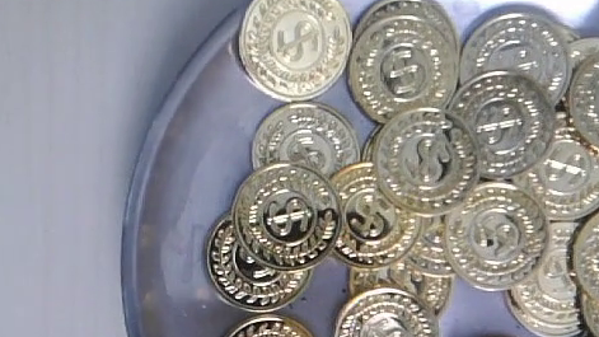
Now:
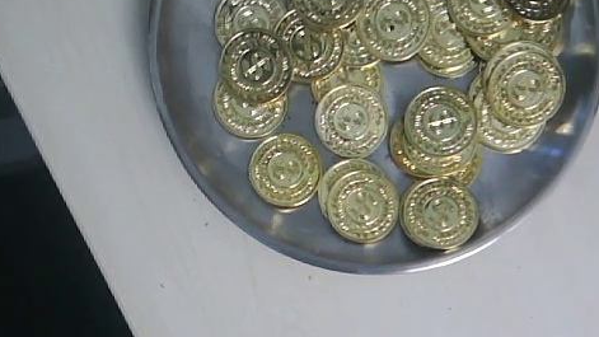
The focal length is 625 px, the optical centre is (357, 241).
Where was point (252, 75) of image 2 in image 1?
[277, 227]
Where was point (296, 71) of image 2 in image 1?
[339, 245]
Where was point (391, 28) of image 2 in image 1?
[488, 243]
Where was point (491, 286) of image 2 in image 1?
out of view
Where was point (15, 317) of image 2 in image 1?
out of view
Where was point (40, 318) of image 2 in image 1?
out of view
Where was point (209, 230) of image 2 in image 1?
out of view
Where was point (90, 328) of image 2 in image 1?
out of view
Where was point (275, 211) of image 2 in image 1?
out of view
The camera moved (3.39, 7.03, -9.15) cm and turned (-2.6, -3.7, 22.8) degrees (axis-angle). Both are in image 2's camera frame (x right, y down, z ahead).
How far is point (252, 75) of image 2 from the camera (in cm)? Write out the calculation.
Match in image 1: (277, 227)
Lens distortion: small
Without the rotation = (277, 227) rotated by (2.6, 3.7, -22.8) degrees = (312, 224)
Shift in y = 224 - 75 = 149 px
Pixels from centre = 224 - 241 = -17 px
Depth = (focal length × move down - pixels from centre × move ahead) / shift = (625 × 7.03 - (-17) × (-9.15)) / 149 = (4393.75 - 155.55) / 149 = 4238.2 / 149 = 28.4 cm
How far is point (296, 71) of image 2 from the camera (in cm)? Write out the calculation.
Match in image 1: (339, 245)
Lens distortion: small
Without the rotation = (339, 245) rotated by (2.6, 3.7, -22.8) degrees = (376, 216)
Shift in y = 216 - 71 = 145 px
Pixels from centre = 216 - 241 = -25 px
Depth = (focal length × move down - pixels from centre × move ahead) / shift = (625 × 7.03 - (-25) × (-9.15)) / 145 = (4393.75 - 228.75) / 145 = 4165 / 145 = 28.7 cm
